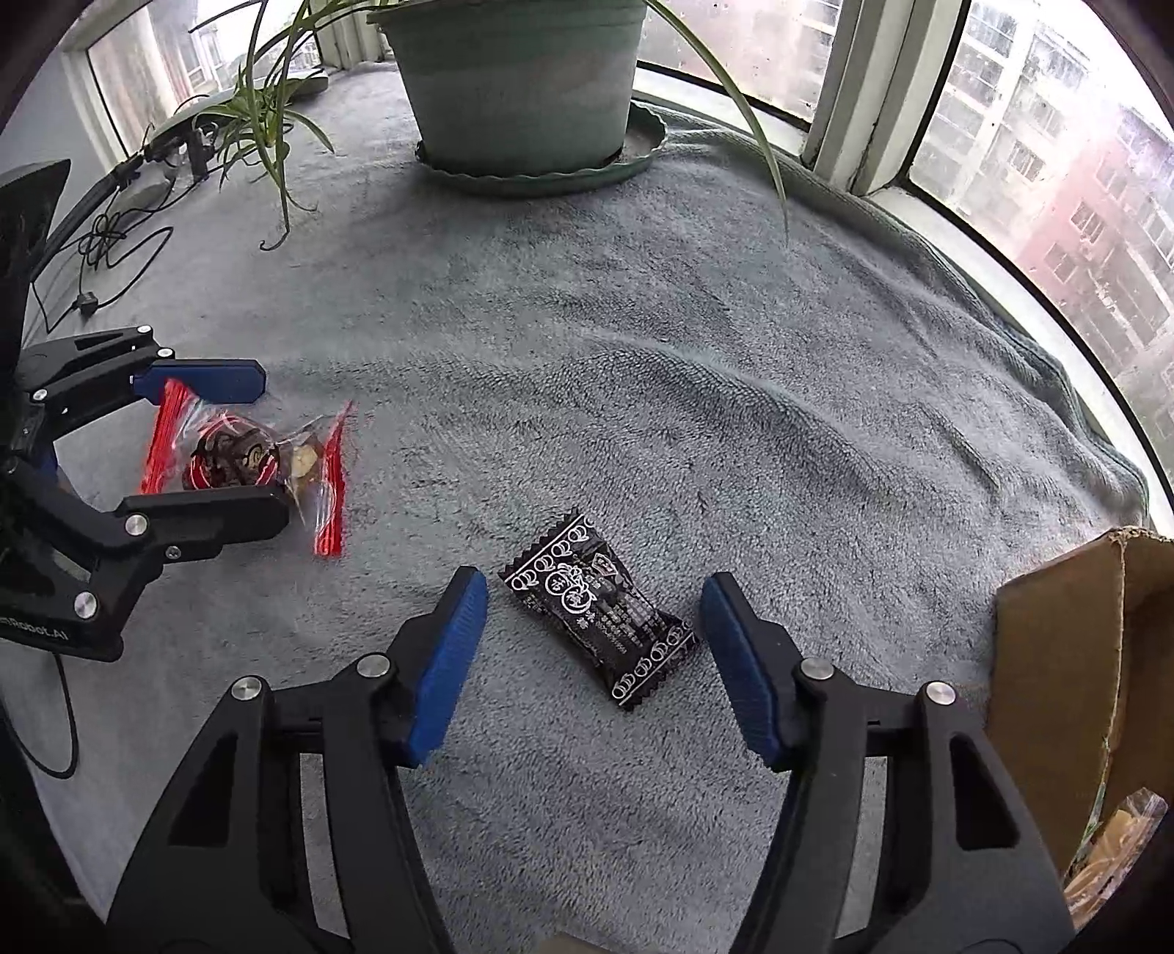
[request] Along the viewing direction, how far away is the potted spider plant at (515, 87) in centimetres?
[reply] 15
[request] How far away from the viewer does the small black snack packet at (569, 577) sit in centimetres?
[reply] 11
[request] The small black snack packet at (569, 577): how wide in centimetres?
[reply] 2
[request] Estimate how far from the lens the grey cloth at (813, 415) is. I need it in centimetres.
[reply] 14
